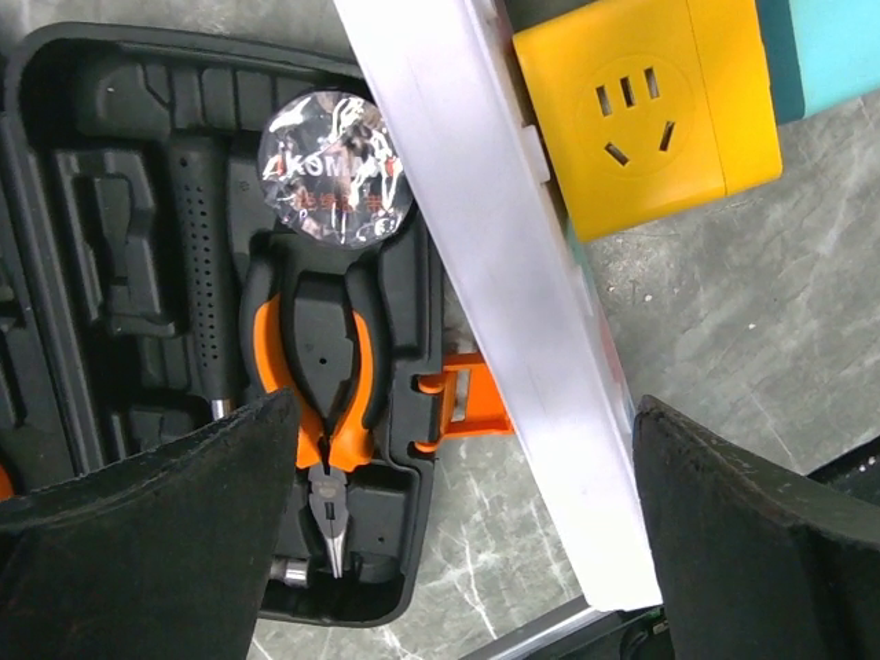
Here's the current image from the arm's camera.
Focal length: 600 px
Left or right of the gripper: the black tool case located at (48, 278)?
Easy: left.
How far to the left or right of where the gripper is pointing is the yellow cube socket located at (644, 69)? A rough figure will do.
Around 4 cm right.
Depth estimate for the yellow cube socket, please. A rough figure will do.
Depth: 15 cm.
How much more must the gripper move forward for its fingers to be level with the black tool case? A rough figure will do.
About 7 cm along the axis.
